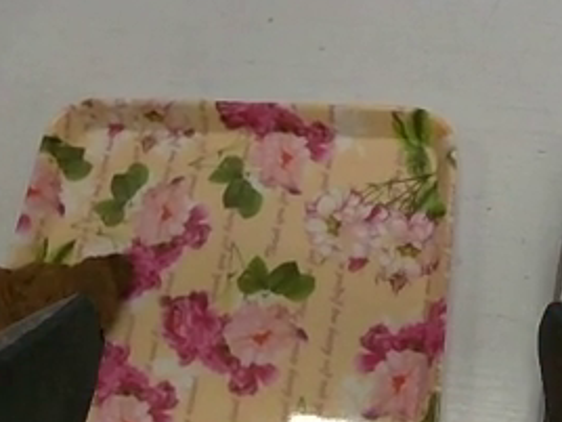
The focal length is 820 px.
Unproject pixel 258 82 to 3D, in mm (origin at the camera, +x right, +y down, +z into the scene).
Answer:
(-11, -68, 444)

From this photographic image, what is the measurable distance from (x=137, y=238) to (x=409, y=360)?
0.15 metres

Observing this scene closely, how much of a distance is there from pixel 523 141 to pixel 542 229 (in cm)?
4.8

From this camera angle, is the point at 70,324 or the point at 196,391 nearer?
the point at 70,324

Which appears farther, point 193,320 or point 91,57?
point 91,57

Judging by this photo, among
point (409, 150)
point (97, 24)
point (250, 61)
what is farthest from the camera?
point (97, 24)

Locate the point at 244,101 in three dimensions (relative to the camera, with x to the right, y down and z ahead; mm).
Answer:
(-18, -55, 421)

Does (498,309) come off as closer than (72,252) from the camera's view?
Yes

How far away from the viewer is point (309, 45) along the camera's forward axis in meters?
0.45

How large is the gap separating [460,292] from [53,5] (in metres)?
0.29

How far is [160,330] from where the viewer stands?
1.288 feet

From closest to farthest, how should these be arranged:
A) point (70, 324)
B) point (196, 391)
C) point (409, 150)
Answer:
point (70, 324)
point (196, 391)
point (409, 150)

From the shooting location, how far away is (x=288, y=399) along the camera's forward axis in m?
0.37

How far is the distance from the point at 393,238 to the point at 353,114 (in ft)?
0.22

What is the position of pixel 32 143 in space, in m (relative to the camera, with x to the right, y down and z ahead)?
(-0.134, -0.036, 0.459)

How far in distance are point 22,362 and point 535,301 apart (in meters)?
0.29

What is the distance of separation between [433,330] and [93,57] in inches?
9.83

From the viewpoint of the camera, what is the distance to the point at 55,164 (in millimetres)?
440

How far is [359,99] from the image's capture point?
426 millimetres

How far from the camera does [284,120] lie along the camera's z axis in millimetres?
420

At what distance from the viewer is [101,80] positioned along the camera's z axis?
467mm

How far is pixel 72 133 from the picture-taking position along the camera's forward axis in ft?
1.46

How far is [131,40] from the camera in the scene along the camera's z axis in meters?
0.47
